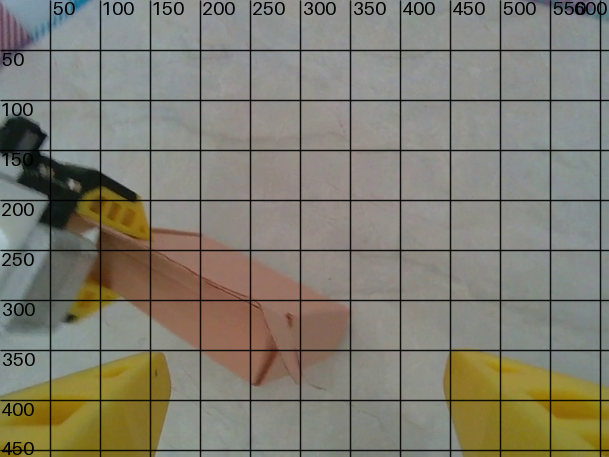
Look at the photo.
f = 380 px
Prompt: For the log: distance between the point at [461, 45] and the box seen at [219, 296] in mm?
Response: 390

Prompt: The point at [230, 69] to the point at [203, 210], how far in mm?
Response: 204

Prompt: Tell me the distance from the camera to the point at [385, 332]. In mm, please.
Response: 287

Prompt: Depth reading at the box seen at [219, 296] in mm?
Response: 197

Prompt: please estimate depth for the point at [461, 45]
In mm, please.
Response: 410

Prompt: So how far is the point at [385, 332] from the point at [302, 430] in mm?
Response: 94

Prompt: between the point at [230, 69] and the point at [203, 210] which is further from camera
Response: point at [230, 69]

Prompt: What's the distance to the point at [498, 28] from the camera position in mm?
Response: 412

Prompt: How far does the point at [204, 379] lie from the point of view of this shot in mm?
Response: 295

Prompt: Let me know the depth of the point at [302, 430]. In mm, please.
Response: 266

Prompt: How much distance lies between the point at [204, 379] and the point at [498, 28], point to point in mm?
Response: 469

